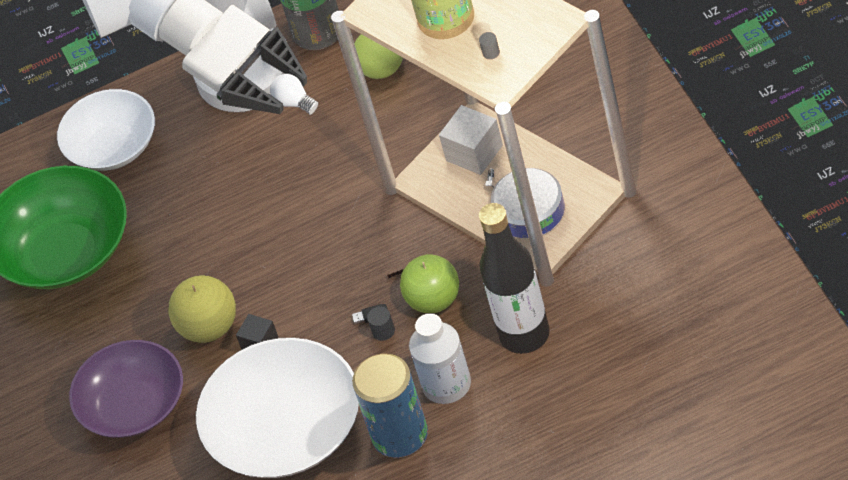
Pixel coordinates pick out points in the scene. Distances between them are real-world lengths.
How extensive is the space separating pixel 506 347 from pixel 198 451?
1.236ft

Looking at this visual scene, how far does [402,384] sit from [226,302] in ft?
0.986

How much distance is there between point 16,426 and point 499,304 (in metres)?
0.602

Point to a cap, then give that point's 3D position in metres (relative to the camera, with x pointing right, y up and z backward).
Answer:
(381,323), at (-0.050, -0.097, -3.946)

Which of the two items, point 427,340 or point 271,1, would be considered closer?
point 427,340

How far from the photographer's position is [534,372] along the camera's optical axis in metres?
3.904

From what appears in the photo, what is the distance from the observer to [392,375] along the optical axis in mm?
3786

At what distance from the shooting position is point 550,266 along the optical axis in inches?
155.83

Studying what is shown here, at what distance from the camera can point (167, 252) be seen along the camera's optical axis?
13.474 ft

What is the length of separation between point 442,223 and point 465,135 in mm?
109

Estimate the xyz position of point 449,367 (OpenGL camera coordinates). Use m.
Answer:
(0.029, -0.145, -3.849)

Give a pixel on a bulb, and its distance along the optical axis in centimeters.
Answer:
(292, 93), 372.7 centimeters

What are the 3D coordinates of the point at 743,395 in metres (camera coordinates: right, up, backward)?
(0.362, -0.176, -3.833)

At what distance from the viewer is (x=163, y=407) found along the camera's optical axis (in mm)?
3960

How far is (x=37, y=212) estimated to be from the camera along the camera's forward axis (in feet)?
13.654

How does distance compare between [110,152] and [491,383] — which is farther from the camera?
[110,152]

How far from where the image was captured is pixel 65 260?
4123 mm

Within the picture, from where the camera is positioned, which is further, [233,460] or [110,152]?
[110,152]

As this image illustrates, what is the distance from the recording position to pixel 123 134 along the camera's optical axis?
4.227 meters
